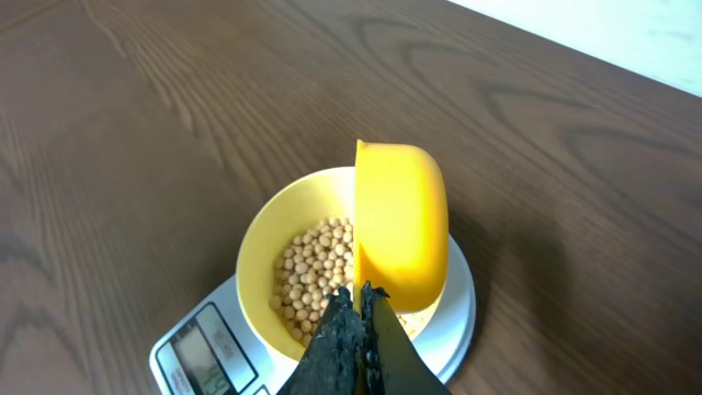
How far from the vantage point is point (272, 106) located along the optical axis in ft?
1.300

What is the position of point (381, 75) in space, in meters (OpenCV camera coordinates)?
(0.037, -0.134, 0.396)

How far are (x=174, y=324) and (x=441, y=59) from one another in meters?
0.367

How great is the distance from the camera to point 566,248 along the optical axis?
0.262m

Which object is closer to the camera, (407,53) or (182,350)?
(182,350)

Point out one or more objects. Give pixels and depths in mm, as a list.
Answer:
- yellow measuring spoon [400,224]: 110 mm

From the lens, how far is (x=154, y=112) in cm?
42.6

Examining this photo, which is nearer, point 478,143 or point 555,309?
point 555,309

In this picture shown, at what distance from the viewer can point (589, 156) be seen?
11.81 inches

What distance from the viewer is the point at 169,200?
0.349m

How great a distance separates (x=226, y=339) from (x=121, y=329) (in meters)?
0.107

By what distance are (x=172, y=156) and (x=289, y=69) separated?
16.8 cm

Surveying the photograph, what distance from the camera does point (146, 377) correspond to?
26.2 cm

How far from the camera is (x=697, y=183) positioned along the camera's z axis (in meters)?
0.272

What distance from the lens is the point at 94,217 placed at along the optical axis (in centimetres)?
35.3

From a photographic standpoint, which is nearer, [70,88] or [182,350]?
[182,350]

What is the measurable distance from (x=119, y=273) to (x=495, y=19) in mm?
480

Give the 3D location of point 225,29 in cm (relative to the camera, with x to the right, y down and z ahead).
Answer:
(-17.3, -23.6, 50.1)
